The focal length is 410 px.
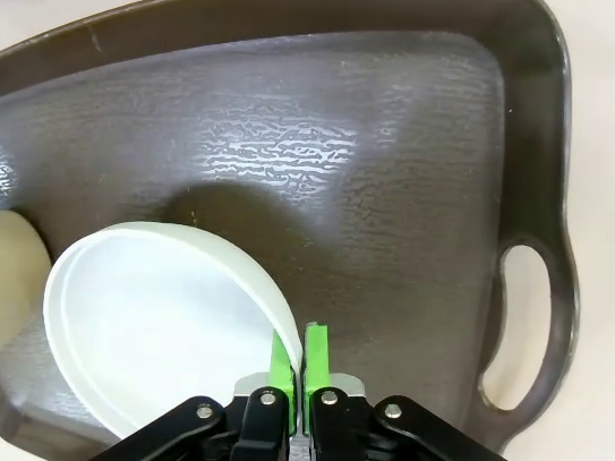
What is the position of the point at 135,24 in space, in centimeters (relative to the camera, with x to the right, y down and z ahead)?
(-6.6, -8.1, 13.8)

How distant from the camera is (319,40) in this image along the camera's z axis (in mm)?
148

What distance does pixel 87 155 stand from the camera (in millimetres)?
175

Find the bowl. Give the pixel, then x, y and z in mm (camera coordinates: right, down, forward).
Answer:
(153,318), at (-64, 37, 162)

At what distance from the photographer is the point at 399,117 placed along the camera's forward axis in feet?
0.505

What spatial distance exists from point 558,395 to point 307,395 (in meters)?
0.166

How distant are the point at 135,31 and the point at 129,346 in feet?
0.439

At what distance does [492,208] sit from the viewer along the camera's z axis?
161mm

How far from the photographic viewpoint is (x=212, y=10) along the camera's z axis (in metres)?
0.134

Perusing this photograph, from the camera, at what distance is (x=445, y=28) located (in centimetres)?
13.7

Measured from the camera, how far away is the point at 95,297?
6.04 inches

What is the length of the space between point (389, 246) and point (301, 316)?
0.053 meters

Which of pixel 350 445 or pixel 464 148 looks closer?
pixel 350 445

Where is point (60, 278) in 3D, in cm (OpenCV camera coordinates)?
(-9.8, 1.9, 14.2)

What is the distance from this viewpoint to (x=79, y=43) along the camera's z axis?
0.144 meters

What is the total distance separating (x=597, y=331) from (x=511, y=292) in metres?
0.063

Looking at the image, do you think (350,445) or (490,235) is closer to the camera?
(350,445)

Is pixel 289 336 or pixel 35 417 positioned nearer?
pixel 289 336
